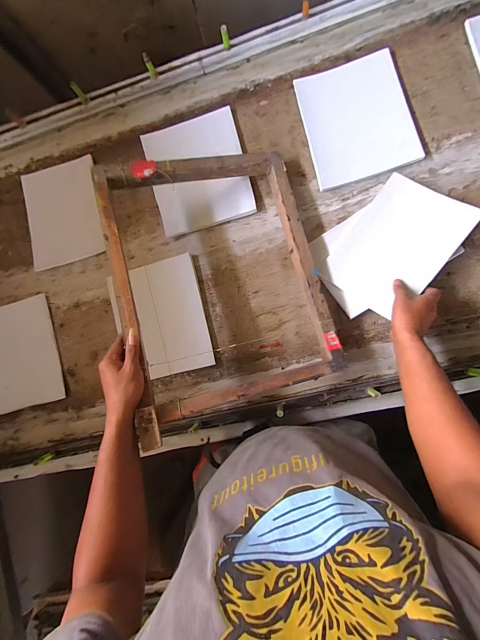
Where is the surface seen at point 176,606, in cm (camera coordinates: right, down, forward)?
(-5.5, 24.8, 24.6)

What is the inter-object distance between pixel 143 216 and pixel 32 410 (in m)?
0.559

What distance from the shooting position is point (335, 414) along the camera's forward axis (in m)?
0.638

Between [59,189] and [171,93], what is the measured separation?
365 millimetres

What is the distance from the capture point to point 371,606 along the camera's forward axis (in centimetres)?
20.7

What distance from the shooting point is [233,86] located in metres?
0.693

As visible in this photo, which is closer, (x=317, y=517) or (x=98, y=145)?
(x=317, y=517)

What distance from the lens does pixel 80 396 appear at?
0.721 meters

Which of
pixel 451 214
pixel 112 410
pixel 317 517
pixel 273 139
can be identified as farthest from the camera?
pixel 273 139

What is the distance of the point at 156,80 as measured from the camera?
0.685m

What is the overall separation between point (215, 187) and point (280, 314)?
1.085ft

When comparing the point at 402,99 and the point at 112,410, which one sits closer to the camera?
the point at 112,410

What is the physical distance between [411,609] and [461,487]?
23.6 cm

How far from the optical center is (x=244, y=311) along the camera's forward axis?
2.191 feet

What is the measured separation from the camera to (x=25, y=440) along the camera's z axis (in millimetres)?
733

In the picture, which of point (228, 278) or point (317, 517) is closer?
point (317, 517)

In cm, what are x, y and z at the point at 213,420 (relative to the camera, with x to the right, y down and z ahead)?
(-5.9, 22.4, 63.6)

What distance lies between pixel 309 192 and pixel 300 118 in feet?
0.565

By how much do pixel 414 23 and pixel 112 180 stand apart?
738mm

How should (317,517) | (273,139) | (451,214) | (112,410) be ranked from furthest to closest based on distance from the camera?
(273,139), (451,214), (112,410), (317,517)

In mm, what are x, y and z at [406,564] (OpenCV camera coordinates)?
(131, 193, 225)

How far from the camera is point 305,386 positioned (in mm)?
634

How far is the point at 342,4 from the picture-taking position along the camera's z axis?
0.625 m
